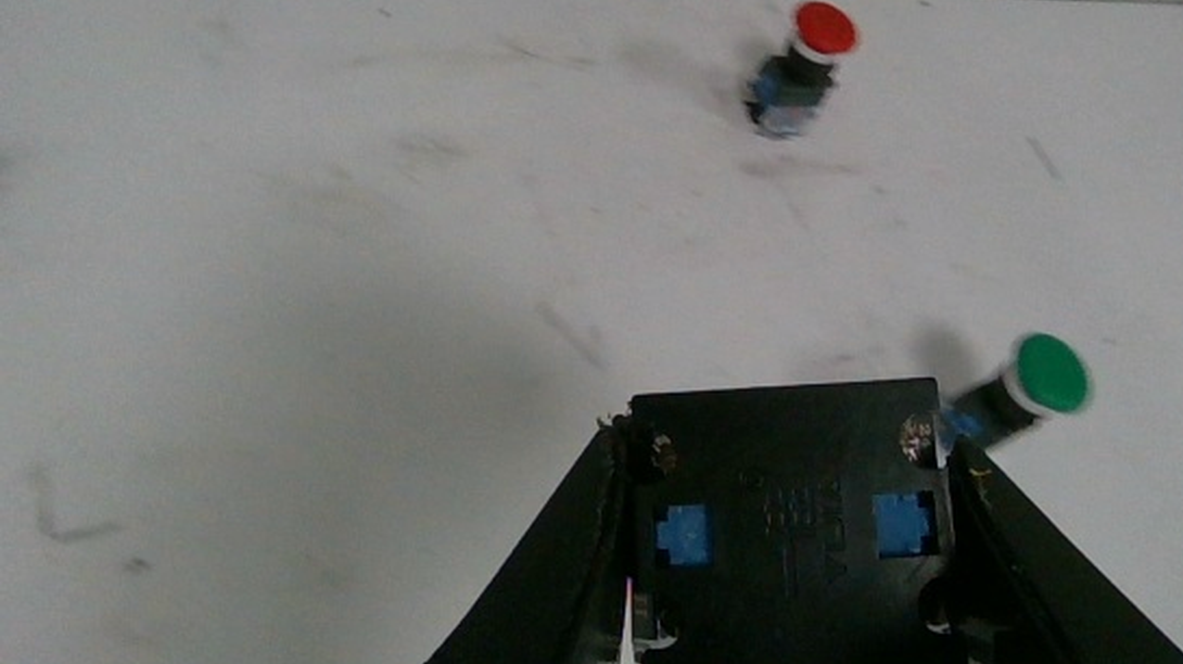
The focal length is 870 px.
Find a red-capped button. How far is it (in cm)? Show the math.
Location: (828, 31)
Endpoints: (802, 5), (848, 51)
Size in the image = √((848 − 802)² + (51 − 5)²) = 65 px
Real size ≈ 3.5 cm
Distance = focal length × real size / size in the image = 870 × 3.5 / 65 = 46.8 cm
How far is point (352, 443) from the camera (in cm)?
32.6
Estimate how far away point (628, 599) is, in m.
0.09
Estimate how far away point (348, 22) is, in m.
0.44
